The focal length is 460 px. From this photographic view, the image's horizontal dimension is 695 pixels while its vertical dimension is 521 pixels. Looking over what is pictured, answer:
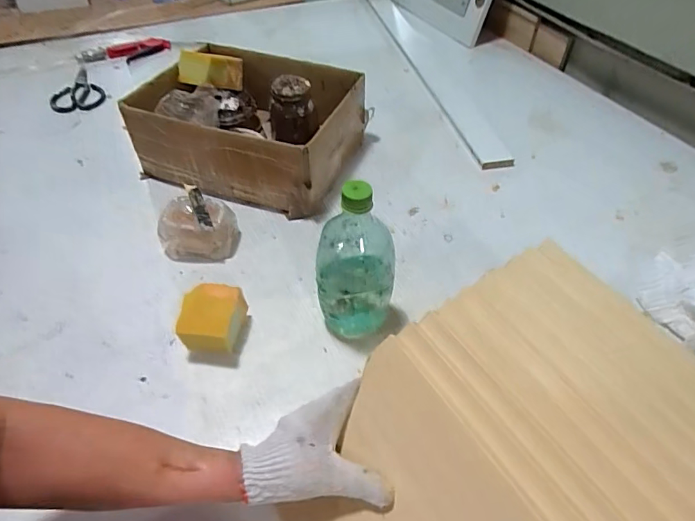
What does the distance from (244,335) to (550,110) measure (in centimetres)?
82.0

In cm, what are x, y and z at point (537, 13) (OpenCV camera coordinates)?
(46.6, -60.6, 112.2)

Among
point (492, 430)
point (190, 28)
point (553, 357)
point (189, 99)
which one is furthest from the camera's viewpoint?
point (190, 28)

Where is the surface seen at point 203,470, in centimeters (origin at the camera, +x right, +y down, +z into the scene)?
(-11.9, 17.4, 38.5)

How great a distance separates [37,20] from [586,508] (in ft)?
5.504

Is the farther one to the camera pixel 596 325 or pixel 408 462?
pixel 596 325

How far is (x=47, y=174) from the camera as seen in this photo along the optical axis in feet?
2.688

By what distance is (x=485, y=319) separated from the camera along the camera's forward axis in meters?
0.427

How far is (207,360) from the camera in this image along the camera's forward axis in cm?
54.9

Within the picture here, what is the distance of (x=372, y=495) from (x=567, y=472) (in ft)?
0.498

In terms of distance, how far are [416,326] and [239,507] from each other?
23.9 cm

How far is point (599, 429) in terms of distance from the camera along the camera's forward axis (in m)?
0.371

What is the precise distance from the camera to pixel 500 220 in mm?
719

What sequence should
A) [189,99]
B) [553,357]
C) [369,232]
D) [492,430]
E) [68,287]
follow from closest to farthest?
[492,430] < [553,357] < [369,232] < [68,287] < [189,99]

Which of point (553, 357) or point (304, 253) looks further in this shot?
point (304, 253)

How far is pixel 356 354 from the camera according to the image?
0.557 meters

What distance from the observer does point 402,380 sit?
402 millimetres

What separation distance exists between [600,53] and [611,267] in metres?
0.662

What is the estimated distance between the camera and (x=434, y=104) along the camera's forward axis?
95.1cm

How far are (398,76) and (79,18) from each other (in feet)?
3.012

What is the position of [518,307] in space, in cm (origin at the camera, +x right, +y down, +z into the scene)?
(16.4, 4.5, 43.8)

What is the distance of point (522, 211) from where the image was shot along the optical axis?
73.3cm

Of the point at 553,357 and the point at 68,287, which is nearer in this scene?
the point at 553,357
